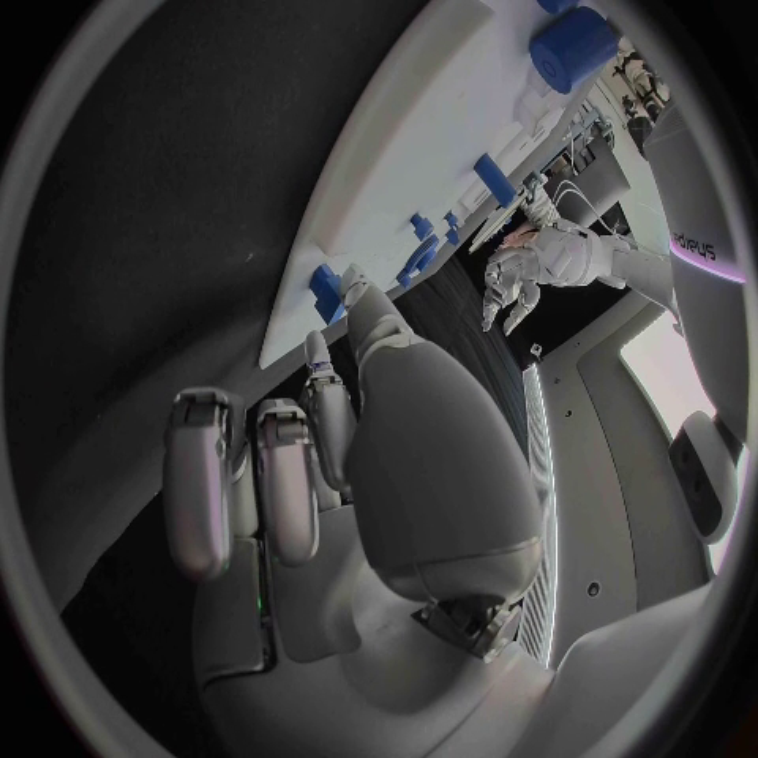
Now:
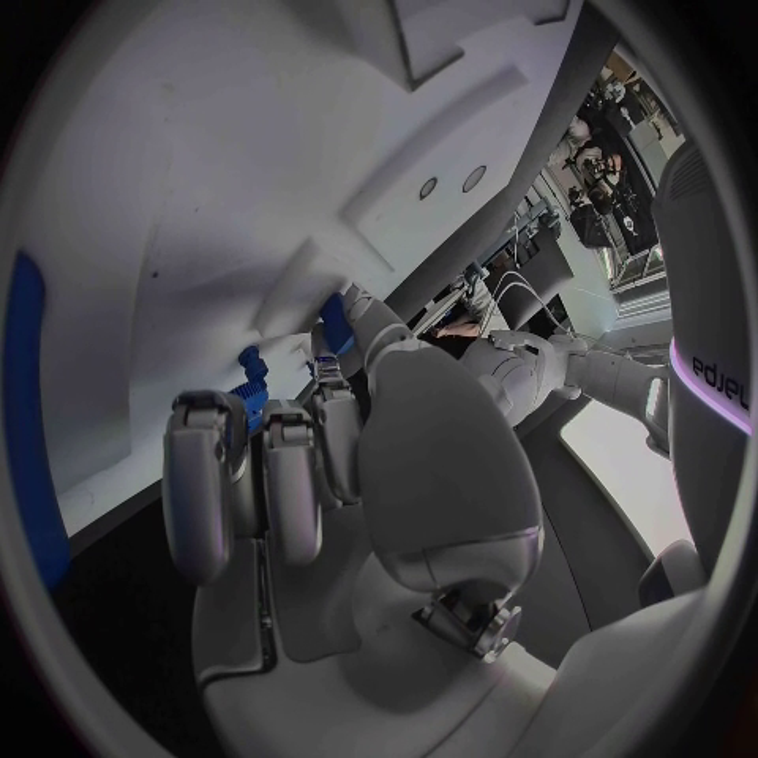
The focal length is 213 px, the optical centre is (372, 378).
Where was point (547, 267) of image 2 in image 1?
[603, 176]
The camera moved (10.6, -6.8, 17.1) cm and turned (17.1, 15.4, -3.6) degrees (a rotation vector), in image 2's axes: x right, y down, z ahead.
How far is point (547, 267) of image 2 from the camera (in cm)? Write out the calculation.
Same point in image 1: (603, 176)
Lens distortion: too large to triangulate
Estimated depth ≈ 99.6 cm
